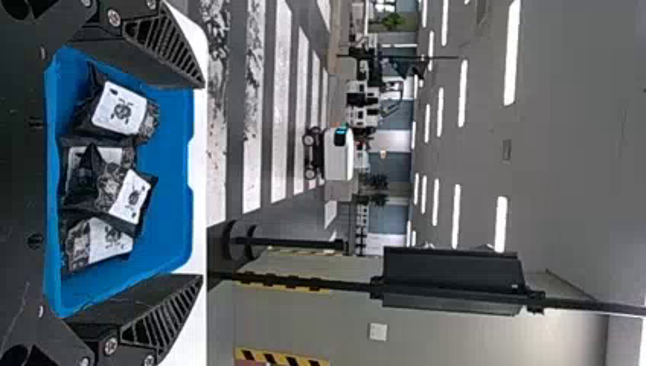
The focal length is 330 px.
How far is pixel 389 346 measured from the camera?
2.486 meters

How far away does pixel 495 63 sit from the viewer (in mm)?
4872

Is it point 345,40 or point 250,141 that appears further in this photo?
point 345,40

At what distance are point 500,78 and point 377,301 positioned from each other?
383.0 cm

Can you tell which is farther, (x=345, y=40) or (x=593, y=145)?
(x=345, y=40)

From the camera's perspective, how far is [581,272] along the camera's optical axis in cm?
254.3

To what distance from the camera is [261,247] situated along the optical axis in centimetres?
326.8

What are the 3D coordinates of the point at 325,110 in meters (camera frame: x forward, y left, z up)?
(6.253, -0.036, 1.349)

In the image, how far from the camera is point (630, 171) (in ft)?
7.033

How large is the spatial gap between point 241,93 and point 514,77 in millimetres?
3464

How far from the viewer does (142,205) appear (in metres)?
0.437

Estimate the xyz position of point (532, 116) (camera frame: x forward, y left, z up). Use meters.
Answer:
(3.575, -2.284, 0.712)

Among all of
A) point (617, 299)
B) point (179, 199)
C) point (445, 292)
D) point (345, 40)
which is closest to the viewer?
point (179, 199)

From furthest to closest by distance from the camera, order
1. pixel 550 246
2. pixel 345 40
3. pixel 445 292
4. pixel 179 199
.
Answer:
pixel 345 40, pixel 550 246, pixel 445 292, pixel 179 199

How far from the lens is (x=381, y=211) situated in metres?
11.130

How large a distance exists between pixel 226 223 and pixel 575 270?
9.183ft

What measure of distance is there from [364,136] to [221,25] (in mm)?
7907

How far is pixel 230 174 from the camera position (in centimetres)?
255.1

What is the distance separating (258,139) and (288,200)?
130.5 cm

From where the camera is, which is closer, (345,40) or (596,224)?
(596,224)

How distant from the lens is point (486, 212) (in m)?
4.733

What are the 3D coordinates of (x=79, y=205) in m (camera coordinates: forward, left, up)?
(0.353, 0.263, -0.025)

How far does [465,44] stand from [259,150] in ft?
17.466
